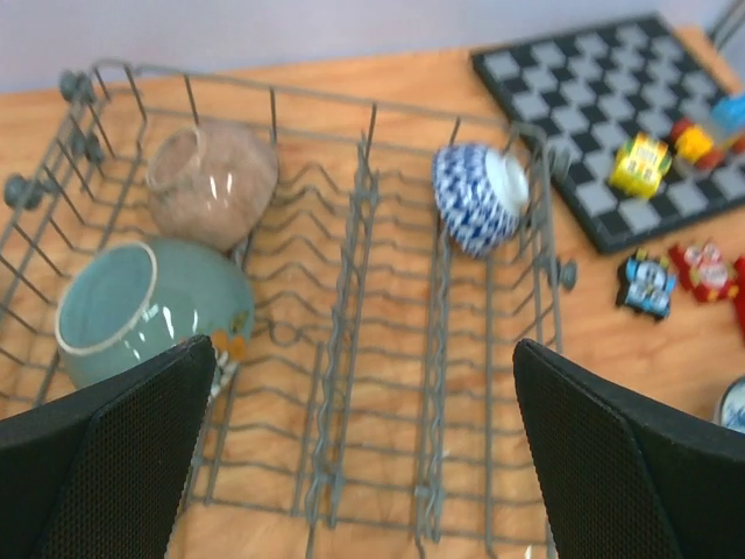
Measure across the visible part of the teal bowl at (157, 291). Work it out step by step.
True size ≈ 14.1 cm
Opposite edges: (57, 308), (254, 320)
Apparent size = √((254 − 57)² + (320 − 308)²) = 197 px
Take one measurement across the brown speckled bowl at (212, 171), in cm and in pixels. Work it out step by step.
True size ≈ 11.0 cm
Opposite edges: (148, 164), (269, 199)
Apparent size = √((269 − 148)² + (199 − 164)²) = 126 px
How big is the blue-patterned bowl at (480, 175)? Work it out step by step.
True size ≈ 10.0 cm
Opposite edges: (474, 143), (490, 250)
Apparent size = √((490 − 474)² + (250 − 143)²) = 108 px
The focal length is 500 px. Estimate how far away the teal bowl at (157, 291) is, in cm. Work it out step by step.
Depth = focal length × true size ÷ apparent size = 500 × 14.1 ÷ 197 = 35.8 cm
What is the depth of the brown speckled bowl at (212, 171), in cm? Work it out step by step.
Depth = focal length × true size ÷ apparent size = 500 × 11.0 ÷ 126 = 43.7 cm
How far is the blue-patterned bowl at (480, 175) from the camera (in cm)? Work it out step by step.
Depth = focal length × true size ÷ apparent size = 500 × 10.0 ÷ 108 = 46.3 cm
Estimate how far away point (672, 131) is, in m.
0.61
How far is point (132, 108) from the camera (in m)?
0.57
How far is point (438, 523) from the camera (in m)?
0.41
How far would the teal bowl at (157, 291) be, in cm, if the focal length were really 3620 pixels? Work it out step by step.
Depth = focal length × true size ÷ apparent size = 3620 × 14.1 ÷ 197 = 259.1 cm
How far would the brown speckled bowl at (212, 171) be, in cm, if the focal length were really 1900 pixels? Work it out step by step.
Depth = focal length × true size ÷ apparent size = 1900 × 11.0 ÷ 126 = 165.9 cm
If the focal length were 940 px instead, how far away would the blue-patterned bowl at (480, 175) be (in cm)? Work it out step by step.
Depth = focal length × true size ÷ apparent size = 940 × 10.0 ÷ 108 = 87.0 cm
